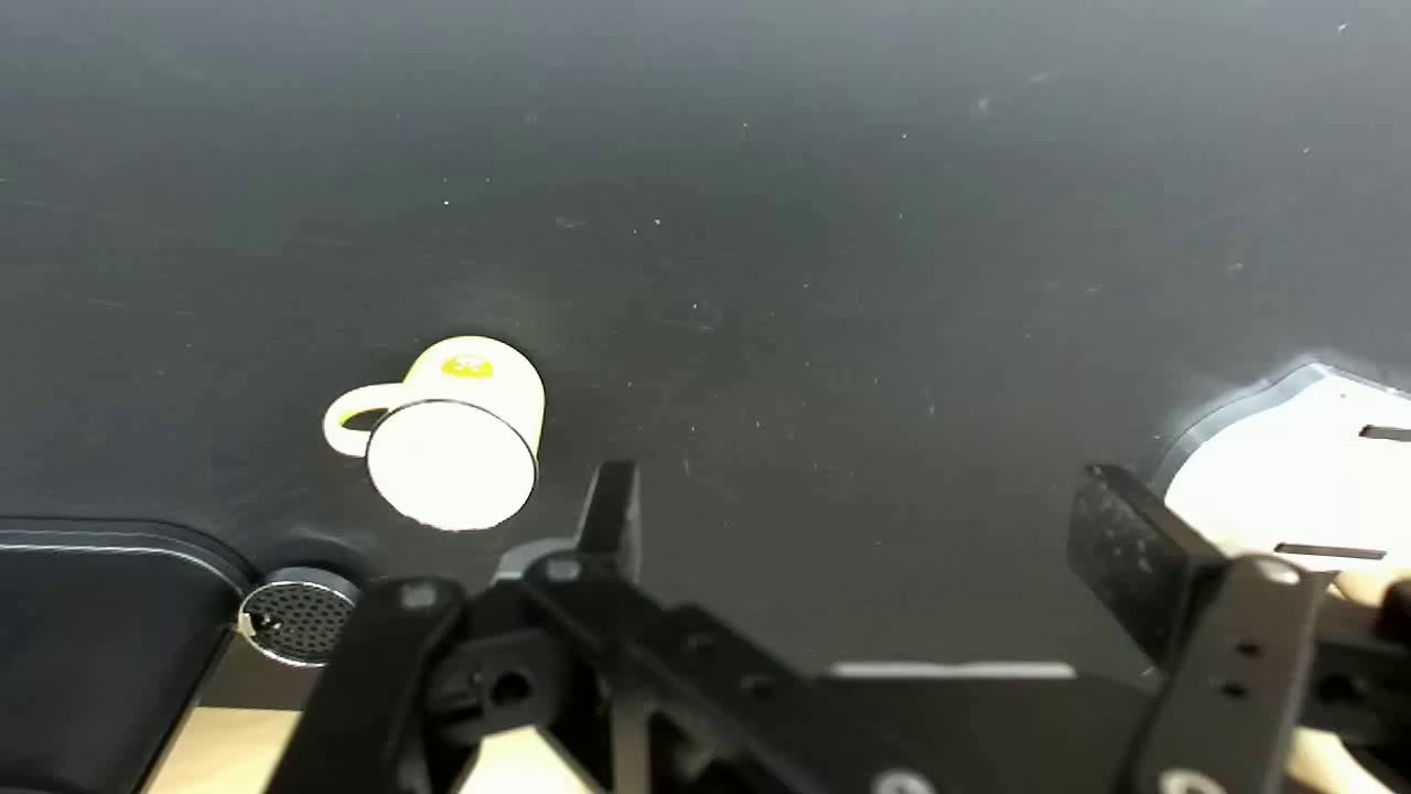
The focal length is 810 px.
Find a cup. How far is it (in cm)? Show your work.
Pixel: (448, 450)
Endpoints: (374, 485), (544, 391)
Span in the image = sqrt((544 - 374)**2 + (485 - 391)**2) = 194 px
Actual span ~ 11.4 cm
Distance = focal length * actual span / span in the image = 810 * 11.4 / 194 = 47.6 cm
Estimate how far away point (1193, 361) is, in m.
0.558
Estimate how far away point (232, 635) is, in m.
0.604
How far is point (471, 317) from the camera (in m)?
0.506
